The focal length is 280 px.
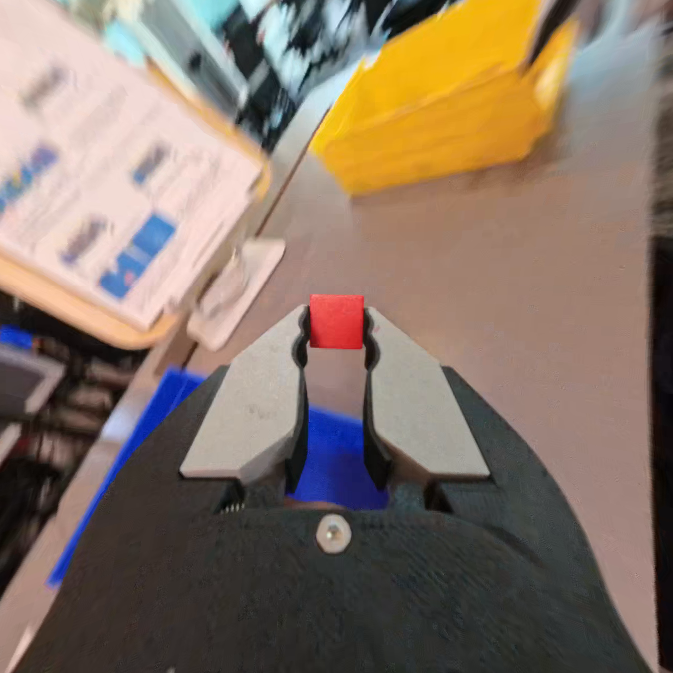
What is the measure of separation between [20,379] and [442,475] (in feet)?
2.85

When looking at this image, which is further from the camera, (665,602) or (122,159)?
(122,159)

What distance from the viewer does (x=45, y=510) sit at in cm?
176.7

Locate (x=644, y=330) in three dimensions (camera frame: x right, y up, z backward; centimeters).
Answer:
(22.3, 0.4, -20.6)

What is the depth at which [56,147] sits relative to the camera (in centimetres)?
34.3

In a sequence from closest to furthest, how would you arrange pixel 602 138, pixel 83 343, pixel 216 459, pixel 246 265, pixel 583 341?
pixel 216 459
pixel 583 341
pixel 602 138
pixel 246 265
pixel 83 343

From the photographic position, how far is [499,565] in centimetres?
4.6

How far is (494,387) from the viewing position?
238 millimetres

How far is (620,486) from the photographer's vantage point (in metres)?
0.18

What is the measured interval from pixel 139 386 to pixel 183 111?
1.601 feet

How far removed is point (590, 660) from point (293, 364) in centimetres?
8.2

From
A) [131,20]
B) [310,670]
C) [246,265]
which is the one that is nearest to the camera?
[310,670]

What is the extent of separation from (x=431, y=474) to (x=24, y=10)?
647mm

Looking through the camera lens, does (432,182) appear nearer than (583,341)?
No

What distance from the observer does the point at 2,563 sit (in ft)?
5.56

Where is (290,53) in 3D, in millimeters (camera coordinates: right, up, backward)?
(-609, 3690, -3695)

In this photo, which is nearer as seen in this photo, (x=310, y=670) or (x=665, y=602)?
(x=310, y=670)

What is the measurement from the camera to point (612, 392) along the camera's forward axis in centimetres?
19.9

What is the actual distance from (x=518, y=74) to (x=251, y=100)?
3.14 m

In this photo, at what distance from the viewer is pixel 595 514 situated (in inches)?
6.93

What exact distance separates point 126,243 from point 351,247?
300 mm

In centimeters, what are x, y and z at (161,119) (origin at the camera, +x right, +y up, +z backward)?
(-23.8, 29.5, -38.5)

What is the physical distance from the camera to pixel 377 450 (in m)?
0.07
